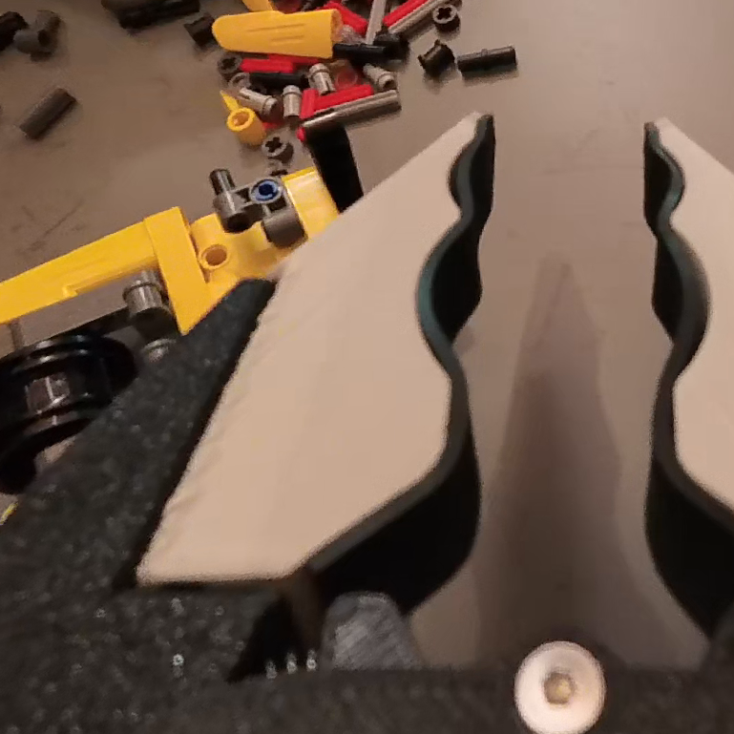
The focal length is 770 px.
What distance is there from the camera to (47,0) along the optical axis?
27.1cm

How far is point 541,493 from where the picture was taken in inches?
6.55

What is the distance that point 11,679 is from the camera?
71 millimetres

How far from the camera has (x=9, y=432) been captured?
18.5cm

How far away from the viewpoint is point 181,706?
6.7 centimetres

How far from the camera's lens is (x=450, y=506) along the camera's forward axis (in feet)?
0.250

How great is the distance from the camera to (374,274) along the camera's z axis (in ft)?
0.322
